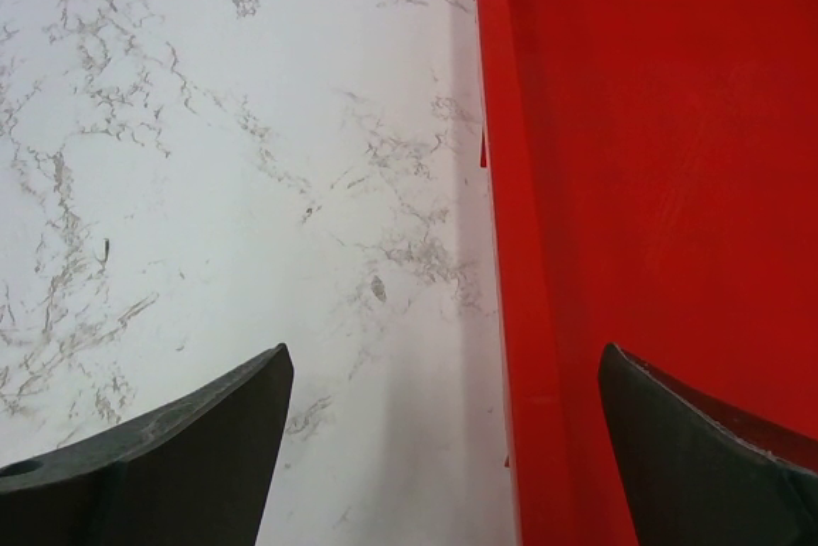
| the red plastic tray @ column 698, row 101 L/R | right |
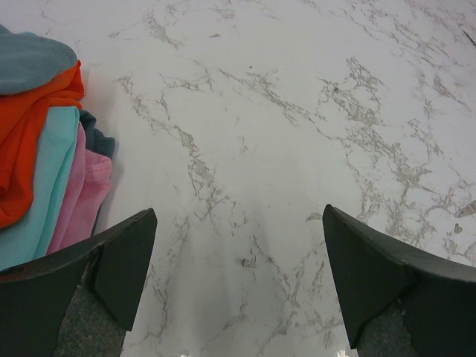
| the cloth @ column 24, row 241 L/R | left |
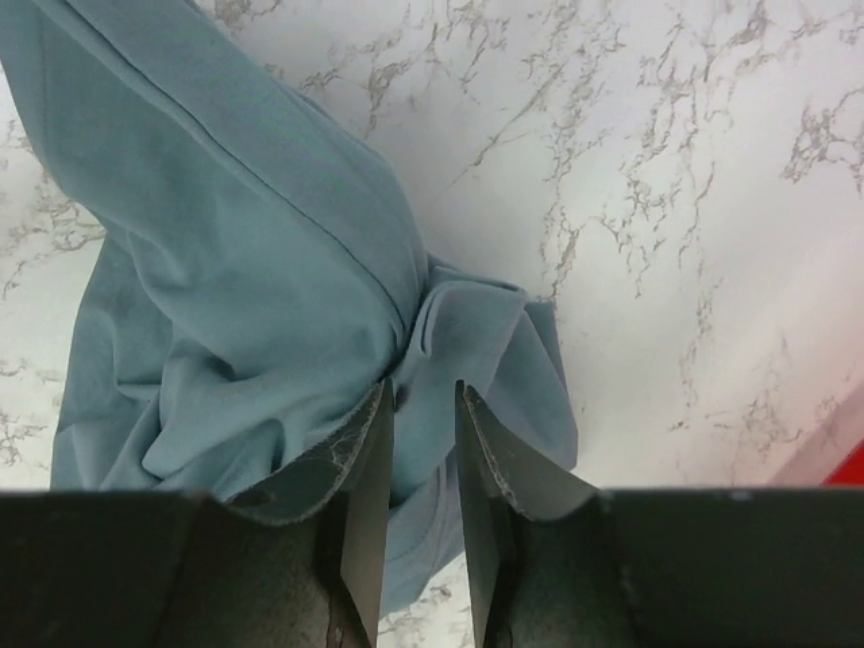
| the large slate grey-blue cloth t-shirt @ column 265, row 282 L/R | left |
